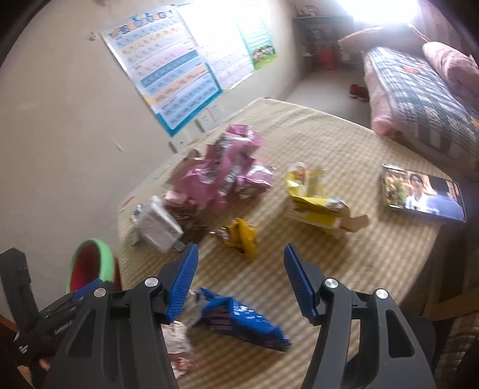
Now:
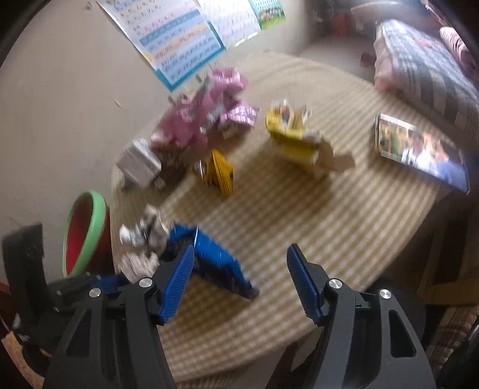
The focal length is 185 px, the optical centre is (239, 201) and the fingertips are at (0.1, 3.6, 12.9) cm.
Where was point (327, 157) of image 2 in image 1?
[346, 220]
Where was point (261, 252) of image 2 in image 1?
[290, 311]
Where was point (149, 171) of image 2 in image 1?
[170, 236]
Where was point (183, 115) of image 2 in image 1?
[200, 175]
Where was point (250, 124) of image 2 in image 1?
[267, 185]
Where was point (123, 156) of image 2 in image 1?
[143, 219]
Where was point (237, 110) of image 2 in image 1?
[254, 171]
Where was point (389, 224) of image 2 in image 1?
[399, 269]
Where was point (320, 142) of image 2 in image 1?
[341, 208]
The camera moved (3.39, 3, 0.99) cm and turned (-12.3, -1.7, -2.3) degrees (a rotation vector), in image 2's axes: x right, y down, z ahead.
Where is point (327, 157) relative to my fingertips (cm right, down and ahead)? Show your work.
Match in image 1: (346, 220)
Lens distortion: too large to triangulate
Depth by eye ≈ 15.8 cm
Right of the camera ≈ 8.3 cm
Down from the camera ≈ -4.2 cm
From the fingertips = (right, down, depth) - fingertips = (8.3, -4.2, 15.8) - (0.1, 3.6, 12.9) = (8.2, -7.8, 2.9) cm
Between the fingers? no
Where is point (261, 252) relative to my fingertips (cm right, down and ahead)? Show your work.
Match in image 1: (290, 311)
Lens distortion: too large to triangulate
Depth by eye ≈ 17.4 cm
Right of the camera ≈ 2.1 cm
Down from the camera ≈ 5.0 cm
From the fingertips = (right, down, depth) - fingertips = (2.1, 5.0, 17.4) - (0.1, 3.6, 12.9) = (2.0, 1.4, 4.5) cm
Between the fingers? no
